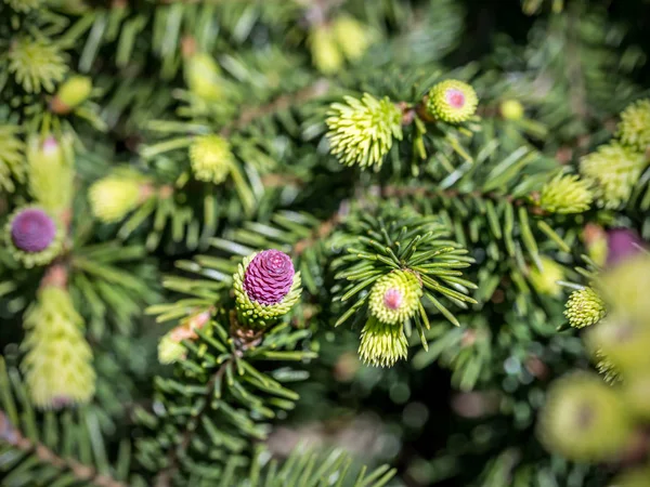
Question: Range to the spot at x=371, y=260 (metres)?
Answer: approx. 0.237 metres

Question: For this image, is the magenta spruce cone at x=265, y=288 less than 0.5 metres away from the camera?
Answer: yes

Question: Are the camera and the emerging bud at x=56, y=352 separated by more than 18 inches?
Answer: no

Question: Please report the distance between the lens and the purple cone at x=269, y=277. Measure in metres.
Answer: approx. 0.224 metres

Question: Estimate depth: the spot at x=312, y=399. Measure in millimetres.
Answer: approx. 304 millimetres

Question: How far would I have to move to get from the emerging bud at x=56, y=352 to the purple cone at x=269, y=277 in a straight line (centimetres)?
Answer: approx. 8.9 centimetres

